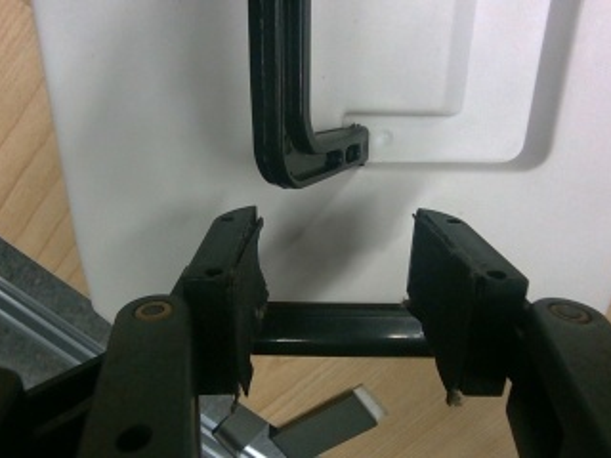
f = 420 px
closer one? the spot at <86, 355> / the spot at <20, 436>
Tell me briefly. That would be the spot at <20, 436>.
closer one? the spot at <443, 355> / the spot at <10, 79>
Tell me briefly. That would be the spot at <443, 355>.
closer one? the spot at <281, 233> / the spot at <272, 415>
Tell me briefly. That would be the spot at <281, 233>.
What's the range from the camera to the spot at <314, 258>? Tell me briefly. About 12.9 centimeters.
